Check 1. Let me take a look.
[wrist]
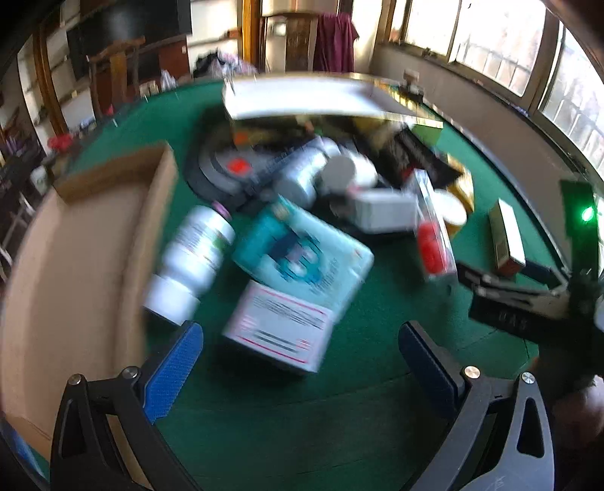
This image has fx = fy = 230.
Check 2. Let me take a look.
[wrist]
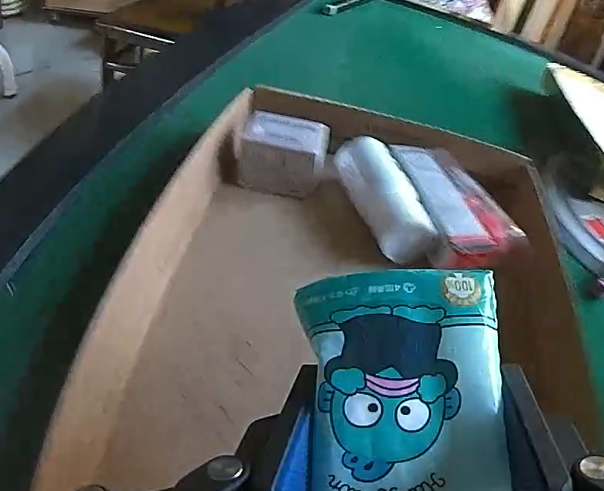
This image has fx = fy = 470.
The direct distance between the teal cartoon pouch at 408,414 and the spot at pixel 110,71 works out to 138.9 cm.
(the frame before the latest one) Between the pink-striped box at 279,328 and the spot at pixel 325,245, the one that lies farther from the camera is the spot at pixel 325,245.
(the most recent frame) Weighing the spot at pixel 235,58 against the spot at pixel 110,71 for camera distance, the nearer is the spot at pixel 235,58.
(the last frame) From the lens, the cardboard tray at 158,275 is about 21.4 cm away.
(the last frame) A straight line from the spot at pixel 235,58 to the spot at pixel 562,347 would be 36.7 cm long.
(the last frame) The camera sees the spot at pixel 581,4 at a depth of 106.5 cm.
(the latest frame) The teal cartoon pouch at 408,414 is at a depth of 9.2 cm.
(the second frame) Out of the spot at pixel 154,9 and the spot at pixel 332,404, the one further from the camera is the spot at pixel 154,9.
